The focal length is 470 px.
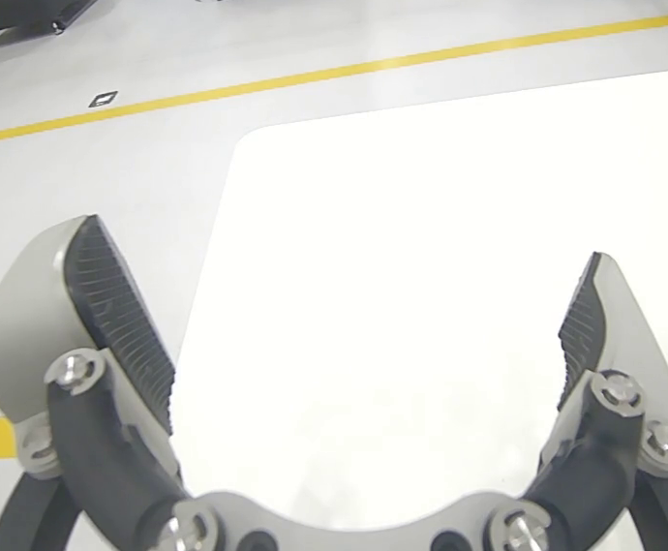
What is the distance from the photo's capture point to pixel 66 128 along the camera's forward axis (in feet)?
6.72

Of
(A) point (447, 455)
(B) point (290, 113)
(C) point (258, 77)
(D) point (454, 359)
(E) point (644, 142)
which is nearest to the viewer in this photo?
(A) point (447, 455)

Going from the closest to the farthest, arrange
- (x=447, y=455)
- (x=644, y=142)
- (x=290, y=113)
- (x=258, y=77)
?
(x=447, y=455) → (x=644, y=142) → (x=290, y=113) → (x=258, y=77)

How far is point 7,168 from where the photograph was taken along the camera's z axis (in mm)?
1921

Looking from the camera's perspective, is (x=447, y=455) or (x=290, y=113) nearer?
(x=447, y=455)

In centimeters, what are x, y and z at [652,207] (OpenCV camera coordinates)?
(23.0, -4.8, 31.2)

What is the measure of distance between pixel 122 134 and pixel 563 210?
1.98 meters

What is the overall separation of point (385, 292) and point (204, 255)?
112.8cm

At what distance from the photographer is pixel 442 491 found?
9.43 inches

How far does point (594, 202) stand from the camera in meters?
0.33

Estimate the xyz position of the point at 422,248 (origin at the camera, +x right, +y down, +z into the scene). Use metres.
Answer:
(0.065, -0.020, 0.337)

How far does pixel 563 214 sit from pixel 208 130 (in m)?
1.68

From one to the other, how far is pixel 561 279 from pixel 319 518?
20.3 cm

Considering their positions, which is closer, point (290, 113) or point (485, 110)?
point (485, 110)

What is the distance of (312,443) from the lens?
27.0 cm

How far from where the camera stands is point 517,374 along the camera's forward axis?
0.27 m

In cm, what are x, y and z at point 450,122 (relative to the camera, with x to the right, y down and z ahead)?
(11.0, -14.4, 42.1)

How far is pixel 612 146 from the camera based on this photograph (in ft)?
1.17

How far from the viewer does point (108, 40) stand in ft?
8.76

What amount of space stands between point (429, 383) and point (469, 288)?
2.87 inches

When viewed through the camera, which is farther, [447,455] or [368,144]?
[368,144]

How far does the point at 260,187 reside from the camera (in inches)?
16.53

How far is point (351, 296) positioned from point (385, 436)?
98 millimetres
